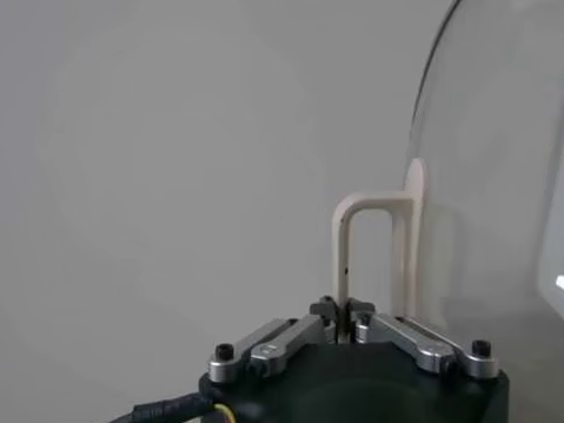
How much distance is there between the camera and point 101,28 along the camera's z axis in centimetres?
58.4

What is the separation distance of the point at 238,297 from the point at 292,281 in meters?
0.104

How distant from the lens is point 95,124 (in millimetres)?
629

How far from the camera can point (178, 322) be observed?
0.727m

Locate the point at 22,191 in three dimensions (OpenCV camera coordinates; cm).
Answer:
(-42.8, -3.3, 68.4)

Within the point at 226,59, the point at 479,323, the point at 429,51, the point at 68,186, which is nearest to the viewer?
the point at 429,51

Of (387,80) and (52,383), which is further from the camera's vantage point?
(52,383)

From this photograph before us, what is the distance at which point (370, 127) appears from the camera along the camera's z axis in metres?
0.561

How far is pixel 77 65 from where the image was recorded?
606mm

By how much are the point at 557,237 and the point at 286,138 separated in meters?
0.417

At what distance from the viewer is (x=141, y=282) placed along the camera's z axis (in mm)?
711

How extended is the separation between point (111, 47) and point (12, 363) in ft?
2.107

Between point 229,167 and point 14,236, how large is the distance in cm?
40.7

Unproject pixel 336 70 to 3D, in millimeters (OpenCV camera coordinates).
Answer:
(78, -200, 546)

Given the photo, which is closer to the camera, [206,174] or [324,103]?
[324,103]

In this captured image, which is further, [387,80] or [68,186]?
[68,186]

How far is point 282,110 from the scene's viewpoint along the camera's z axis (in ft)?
1.894

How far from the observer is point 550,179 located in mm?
528

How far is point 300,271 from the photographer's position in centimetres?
65.4

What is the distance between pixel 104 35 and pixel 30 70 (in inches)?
5.24

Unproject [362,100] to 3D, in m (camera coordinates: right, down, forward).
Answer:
(0.116, -0.160, 0.553)

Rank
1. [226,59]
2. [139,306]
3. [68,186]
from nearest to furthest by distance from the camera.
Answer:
1. [226,59]
2. [68,186]
3. [139,306]

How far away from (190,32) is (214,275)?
1.256 feet
